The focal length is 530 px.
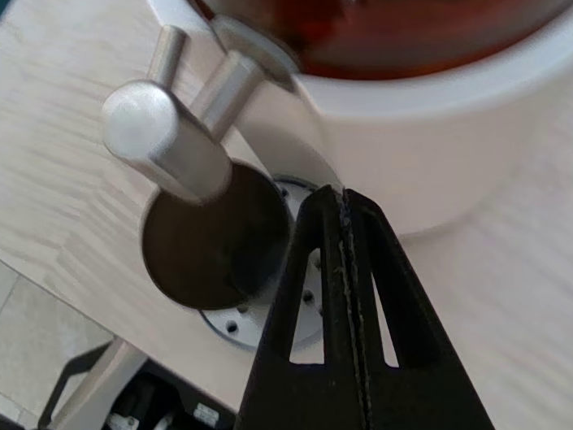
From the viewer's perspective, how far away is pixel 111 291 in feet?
1.41

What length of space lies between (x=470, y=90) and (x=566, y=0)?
38 millimetres

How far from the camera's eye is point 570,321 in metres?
0.36

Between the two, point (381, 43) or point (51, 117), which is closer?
point (381, 43)

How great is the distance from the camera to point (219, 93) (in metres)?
0.18

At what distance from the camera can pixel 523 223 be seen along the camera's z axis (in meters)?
0.38

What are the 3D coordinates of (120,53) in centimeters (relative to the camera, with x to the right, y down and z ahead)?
(-15.0, -14.6, 47.5)

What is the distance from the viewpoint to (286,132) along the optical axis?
0.25 m

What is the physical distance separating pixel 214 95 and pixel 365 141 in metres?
0.06

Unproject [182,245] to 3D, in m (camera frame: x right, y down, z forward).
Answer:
(-0.051, 0.015, 0.256)

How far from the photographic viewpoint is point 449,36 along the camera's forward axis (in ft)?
0.50

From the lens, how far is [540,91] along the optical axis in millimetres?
173

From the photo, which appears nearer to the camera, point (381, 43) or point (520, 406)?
point (381, 43)

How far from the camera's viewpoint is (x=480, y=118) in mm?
177

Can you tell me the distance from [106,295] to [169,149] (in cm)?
31.4

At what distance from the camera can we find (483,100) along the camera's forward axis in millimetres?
166

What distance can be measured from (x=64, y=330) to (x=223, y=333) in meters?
1.04

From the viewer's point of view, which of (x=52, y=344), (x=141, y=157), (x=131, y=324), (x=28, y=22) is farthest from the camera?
(x=52, y=344)

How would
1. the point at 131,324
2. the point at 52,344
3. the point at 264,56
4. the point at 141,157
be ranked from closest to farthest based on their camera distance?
the point at 141,157
the point at 264,56
the point at 131,324
the point at 52,344

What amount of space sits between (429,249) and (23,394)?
3.953ft

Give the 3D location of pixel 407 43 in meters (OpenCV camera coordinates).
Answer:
(0.036, -0.050, 0.154)

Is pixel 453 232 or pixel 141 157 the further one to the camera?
pixel 453 232

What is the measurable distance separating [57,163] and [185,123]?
0.36 meters
